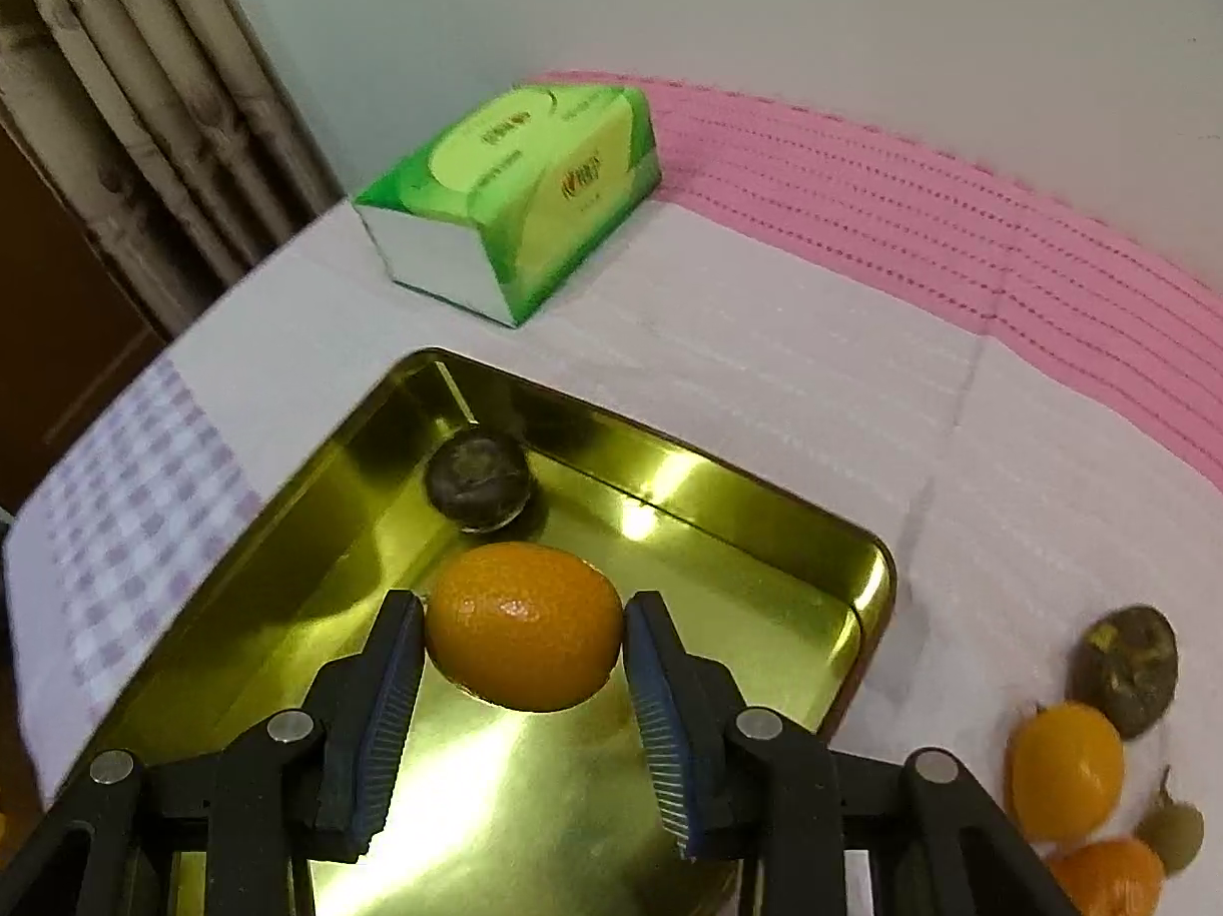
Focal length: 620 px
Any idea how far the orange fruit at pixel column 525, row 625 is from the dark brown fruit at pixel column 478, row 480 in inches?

4.1 inches.

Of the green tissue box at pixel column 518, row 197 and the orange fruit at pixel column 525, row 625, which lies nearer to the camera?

The orange fruit.

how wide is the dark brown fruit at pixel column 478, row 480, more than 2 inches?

No.

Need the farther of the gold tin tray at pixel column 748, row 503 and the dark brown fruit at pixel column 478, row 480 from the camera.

The dark brown fruit.

